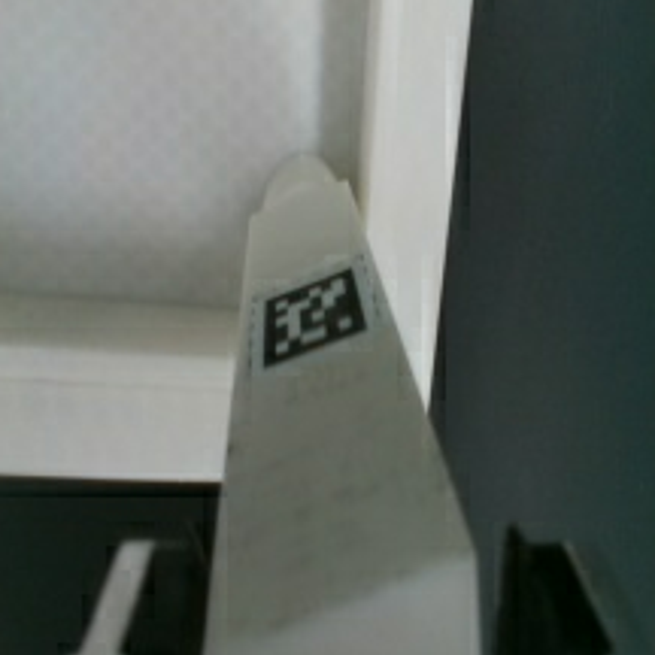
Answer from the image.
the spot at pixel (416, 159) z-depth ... 16 cm
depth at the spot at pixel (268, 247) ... 13 cm
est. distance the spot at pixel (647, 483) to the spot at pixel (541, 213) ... 10 cm
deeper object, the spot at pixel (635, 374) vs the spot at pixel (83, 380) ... the spot at pixel (635, 374)
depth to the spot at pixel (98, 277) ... 18 cm
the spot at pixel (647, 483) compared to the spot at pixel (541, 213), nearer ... the spot at pixel (541, 213)
